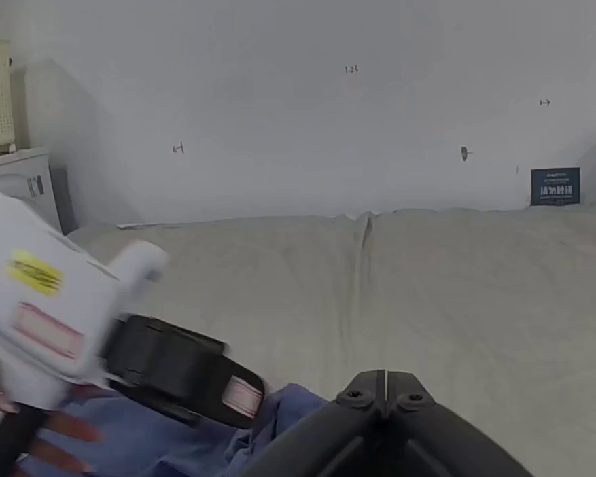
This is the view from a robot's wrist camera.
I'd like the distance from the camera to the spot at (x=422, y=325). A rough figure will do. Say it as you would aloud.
Fifty-four centimetres.
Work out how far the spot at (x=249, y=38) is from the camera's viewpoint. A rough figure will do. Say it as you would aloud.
One hundred sixteen centimetres.
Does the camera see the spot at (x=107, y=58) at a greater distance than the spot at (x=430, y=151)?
Yes.
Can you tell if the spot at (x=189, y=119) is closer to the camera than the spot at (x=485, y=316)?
No.
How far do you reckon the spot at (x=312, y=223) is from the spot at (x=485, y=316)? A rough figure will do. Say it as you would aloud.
Sixty-six centimetres.
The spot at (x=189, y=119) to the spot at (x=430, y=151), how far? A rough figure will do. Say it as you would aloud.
Eighty-four centimetres.
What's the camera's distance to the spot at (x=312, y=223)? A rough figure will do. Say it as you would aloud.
One hundred twelve centimetres.
